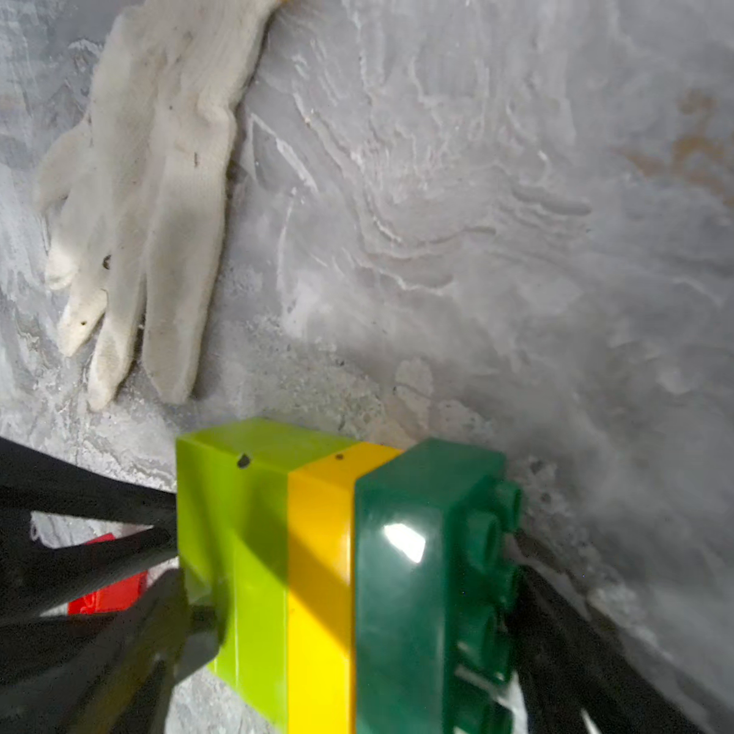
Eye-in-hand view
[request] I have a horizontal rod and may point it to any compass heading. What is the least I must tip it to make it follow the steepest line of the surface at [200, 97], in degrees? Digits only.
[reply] 3
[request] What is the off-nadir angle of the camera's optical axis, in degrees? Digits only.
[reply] 34
